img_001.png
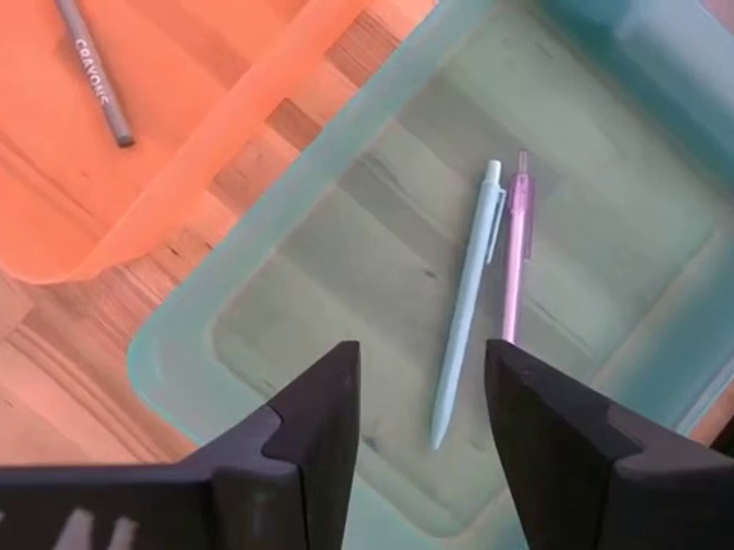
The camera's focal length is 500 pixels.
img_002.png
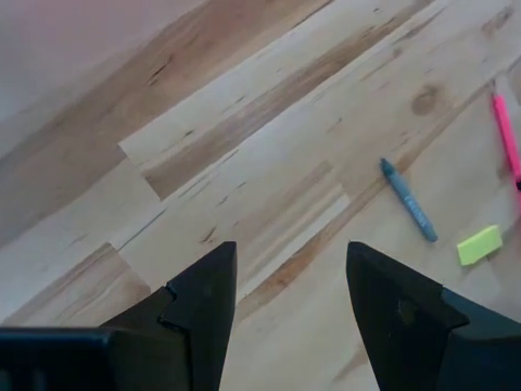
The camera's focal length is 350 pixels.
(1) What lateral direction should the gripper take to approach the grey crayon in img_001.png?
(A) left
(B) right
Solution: (A) left
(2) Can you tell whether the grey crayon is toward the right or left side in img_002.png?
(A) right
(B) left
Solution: (A) right
